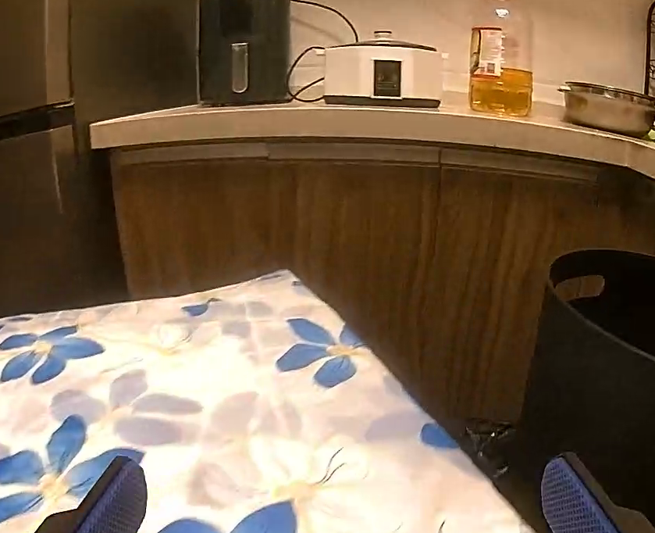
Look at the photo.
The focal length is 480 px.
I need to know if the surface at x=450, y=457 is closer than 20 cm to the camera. No.
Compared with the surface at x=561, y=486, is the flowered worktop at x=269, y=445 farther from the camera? Yes.
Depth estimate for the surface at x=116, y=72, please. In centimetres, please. 88.7 cm.
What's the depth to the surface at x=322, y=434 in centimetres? 28.0 cm.
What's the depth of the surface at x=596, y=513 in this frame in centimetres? 7.6 cm.
